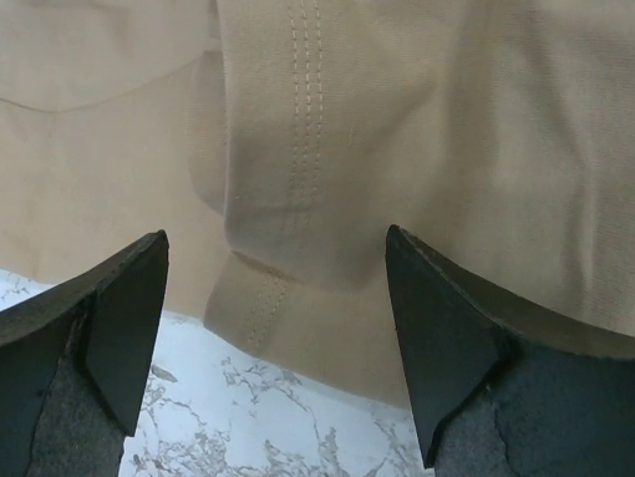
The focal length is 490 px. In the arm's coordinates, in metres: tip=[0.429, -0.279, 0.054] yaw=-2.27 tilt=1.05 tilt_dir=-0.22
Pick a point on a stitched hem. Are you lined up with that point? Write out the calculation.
Stitched hem: pixel (304, 90)
Going straight down, the gripper lands at: (280, 240)
Gap right in the picture ~ 0.019 m
Gap up in the picture ~ 0.043 m
Picture right, in the arm's axes = (cos(yaw), sin(yaw)) = (cos(-2.27), sin(-2.27)) = (-0.644, -0.765)
Picture up, in the arm's axes = (-sin(yaw), cos(yaw)) = (0.765, -0.644)
Move = gap right * picture right + gap up * picture up = 0.019 * (-0.644, -0.765) + 0.043 * (0.765, -0.644) = (0.021, -0.042) m
New position = tip + move = (0.429, -0.279) + (0.021, -0.042) = (0.450, -0.321) m
Distance to move = sqrt(0.021**2 + (-0.042)**2) = 0.047 m
Lined up (within 0.02 m)? 0.047 >= 0.02, so no
